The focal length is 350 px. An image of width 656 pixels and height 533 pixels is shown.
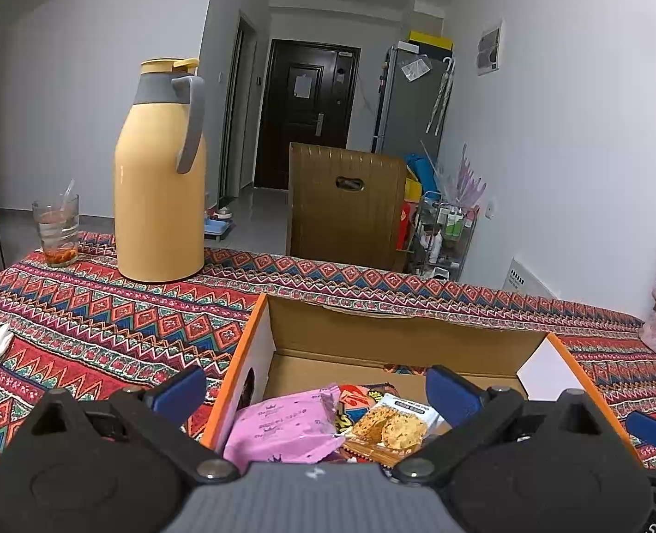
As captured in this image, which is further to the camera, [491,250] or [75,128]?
[75,128]

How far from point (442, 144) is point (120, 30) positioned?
289.6 centimetres

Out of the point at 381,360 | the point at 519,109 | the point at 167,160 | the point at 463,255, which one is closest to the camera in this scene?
the point at 381,360

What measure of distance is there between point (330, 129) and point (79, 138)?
123.95 inches

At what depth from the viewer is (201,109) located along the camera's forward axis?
361mm

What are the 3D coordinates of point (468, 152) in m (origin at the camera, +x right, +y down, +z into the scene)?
(0.961, -0.785, 2.139)

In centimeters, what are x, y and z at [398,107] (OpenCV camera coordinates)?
(60.2, -135.0, 266.7)

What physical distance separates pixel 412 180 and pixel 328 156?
1.646m

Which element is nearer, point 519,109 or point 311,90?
point 519,109

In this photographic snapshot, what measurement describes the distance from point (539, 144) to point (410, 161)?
1.400 meters

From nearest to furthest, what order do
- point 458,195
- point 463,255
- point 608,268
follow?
1. point 608,268
2. point 463,255
3. point 458,195

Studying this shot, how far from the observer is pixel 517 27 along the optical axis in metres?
1.369

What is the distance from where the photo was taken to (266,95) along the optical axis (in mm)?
4226

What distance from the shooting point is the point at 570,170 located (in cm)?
105.8

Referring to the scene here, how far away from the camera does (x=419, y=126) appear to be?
2727mm

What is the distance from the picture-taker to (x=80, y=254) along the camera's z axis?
0.485m

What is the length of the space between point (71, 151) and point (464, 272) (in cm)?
330.6

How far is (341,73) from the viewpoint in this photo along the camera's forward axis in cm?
410.1

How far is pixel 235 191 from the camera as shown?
3955mm

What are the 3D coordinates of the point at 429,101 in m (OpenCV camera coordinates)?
(0.870, -1.415, 2.635)

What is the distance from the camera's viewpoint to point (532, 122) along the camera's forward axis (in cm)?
133.3

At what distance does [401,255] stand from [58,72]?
328.9 centimetres

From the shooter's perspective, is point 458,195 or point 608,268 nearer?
point 608,268
